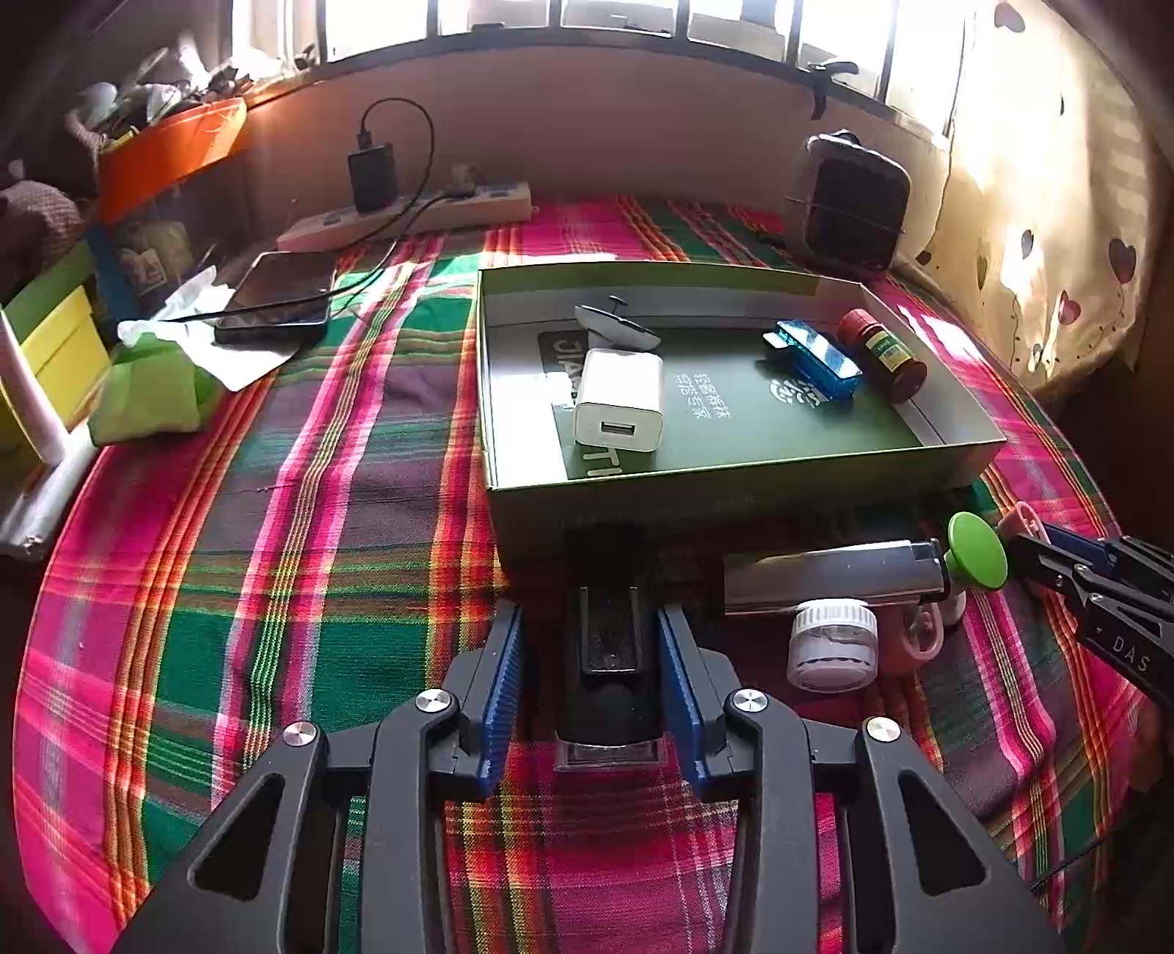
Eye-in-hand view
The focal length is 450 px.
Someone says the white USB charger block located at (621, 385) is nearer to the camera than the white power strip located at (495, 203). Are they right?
yes
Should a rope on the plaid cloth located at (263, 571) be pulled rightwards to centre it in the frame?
yes
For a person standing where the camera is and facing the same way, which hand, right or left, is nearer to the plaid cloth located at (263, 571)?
left
